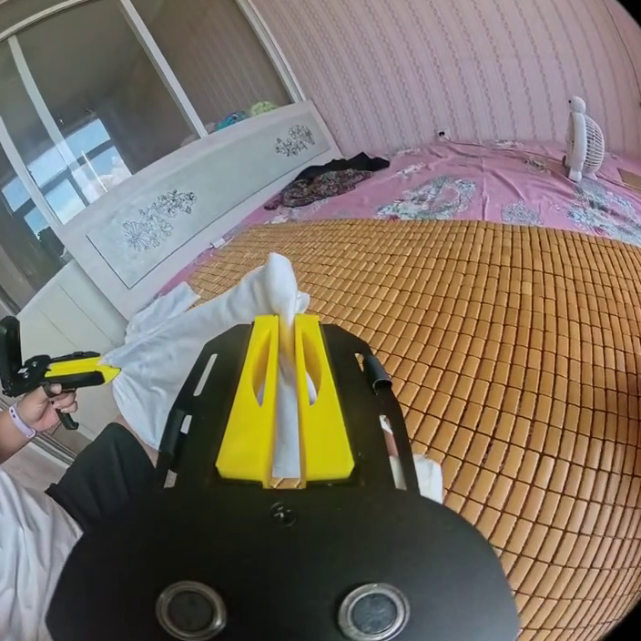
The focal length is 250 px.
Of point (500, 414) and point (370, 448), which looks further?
point (500, 414)

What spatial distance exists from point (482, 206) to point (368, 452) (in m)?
0.88

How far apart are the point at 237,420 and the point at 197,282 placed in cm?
107.1

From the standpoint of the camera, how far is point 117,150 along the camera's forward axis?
97.5 centimetres

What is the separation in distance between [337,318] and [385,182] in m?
0.87

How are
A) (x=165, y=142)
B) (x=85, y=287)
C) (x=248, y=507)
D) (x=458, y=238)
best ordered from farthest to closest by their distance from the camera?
(x=165, y=142) > (x=85, y=287) > (x=458, y=238) > (x=248, y=507)

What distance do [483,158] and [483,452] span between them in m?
1.29

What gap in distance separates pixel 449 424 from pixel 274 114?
195.2cm

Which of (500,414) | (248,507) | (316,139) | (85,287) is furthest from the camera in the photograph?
(316,139)

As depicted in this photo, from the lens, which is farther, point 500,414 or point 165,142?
point 165,142

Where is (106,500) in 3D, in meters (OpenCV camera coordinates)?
(-0.355, 0.318, 0.271)

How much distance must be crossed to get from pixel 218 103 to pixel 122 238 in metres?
1.20

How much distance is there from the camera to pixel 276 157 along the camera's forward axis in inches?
57.90

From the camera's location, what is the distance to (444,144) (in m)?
1.29

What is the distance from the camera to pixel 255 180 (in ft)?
4.59

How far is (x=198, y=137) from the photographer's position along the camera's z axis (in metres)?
1.17

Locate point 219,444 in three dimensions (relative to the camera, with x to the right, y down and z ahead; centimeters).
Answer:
(-2.6, 3.4, 6.1)

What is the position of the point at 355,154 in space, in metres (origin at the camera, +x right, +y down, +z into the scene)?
(0.320, -1.339, 1.823)

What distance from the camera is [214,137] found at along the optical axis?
1164 millimetres

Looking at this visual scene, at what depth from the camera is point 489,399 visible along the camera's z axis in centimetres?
31.5

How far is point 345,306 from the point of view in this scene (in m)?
0.57

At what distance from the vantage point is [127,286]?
3.317 feet
